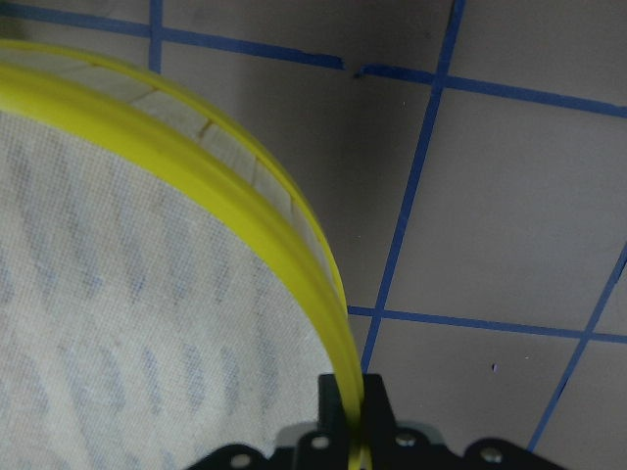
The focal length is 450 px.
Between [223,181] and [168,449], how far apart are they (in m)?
0.135

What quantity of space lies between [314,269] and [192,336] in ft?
0.221

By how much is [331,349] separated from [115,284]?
8.1cm

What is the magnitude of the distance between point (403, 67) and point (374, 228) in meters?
0.148

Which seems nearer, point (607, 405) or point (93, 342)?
point (93, 342)

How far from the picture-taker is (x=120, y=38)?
1.180ft

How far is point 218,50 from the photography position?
0.367m

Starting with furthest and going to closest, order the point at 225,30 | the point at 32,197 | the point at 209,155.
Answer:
1. the point at 225,30
2. the point at 32,197
3. the point at 209,155

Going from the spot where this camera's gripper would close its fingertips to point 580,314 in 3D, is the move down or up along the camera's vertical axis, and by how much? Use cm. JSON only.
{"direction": "down", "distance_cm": 3.0}

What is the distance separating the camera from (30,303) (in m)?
0.162

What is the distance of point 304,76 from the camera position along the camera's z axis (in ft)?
1.239

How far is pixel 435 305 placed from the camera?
476 millimetres

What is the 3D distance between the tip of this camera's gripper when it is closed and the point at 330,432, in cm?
4.4

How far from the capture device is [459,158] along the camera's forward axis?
0.413 metres

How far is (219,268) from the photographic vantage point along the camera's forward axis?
0.150m

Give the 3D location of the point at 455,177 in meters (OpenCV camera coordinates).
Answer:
(0.126, -0.050, 0.420)

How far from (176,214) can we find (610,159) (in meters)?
0.426

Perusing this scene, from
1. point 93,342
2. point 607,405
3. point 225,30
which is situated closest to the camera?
point 93,342

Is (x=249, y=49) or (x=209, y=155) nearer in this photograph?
(x=209, y=155)

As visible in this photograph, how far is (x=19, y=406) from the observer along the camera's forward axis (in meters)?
0.180

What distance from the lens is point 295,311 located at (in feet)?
0.511

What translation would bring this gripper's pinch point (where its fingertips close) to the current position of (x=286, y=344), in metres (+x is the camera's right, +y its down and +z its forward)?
(-0.022, -0.020, 0.001)

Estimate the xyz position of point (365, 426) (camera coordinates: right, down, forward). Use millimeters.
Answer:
(13, 56, 130)

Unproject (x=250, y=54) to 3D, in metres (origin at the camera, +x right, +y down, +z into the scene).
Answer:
(-0.056, -0.145, 0.369)

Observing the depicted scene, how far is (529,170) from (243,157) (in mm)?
367

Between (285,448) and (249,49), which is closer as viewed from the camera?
(285,448)

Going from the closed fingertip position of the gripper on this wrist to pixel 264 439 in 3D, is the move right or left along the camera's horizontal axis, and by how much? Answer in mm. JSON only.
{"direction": "left", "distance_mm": 33}
